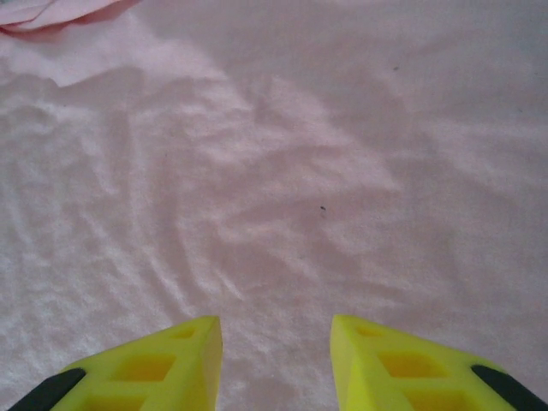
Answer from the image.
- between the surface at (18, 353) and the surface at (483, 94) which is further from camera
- Between the surface at (18, 353) and the surface at (483, 94), the greater distance from the camera belongs to the surface at (18, 353).
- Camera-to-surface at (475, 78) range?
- The camera is separated from the surface at (475, 78) by 0.155 m.
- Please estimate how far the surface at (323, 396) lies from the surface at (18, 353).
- As the crow flies, the surface at (323, 396) to the surface at (18, 353) is 0.197 m.
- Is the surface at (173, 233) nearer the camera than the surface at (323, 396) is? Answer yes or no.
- no
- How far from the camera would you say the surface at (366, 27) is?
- The depth of the surface at (366, 27) is 0.172 m.
